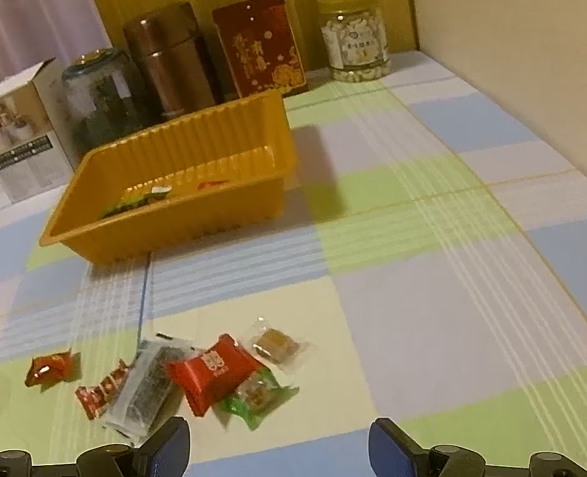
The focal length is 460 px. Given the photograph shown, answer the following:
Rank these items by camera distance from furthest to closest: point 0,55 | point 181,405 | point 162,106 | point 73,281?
1. point 0,55
2. point 162,106
3. point 73,281
4. point 181,405

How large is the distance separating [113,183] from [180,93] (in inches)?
7.08

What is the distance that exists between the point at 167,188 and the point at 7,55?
1.324 meters

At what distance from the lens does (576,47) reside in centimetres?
37.9

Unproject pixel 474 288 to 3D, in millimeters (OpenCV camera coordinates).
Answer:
(141, 36, 345)

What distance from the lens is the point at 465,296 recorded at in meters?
0.341

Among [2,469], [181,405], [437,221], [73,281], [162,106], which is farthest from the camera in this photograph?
[162,106]

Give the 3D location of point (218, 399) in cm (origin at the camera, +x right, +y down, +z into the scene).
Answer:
(-5.1, 10.8, 30.0)

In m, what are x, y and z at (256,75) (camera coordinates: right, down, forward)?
(-0.054, -0.251, 0.686)

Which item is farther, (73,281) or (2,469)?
(73,281)

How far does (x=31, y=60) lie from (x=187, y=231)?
1399 millimetres

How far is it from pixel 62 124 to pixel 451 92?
582 mm

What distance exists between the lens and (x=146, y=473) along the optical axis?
0.087 m

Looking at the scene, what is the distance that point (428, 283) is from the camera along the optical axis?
0.361 metres

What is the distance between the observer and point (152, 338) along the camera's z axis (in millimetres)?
346

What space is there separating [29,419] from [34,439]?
2.3 centimetres

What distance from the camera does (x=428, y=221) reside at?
418 mm

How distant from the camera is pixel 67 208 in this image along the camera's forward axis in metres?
0.488

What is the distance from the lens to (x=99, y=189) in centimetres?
56.5

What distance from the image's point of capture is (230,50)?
65.6 cm

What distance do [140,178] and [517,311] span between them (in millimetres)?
487

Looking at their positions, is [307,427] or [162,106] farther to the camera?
[162,106]

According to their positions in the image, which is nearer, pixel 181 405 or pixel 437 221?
pixel 181 405
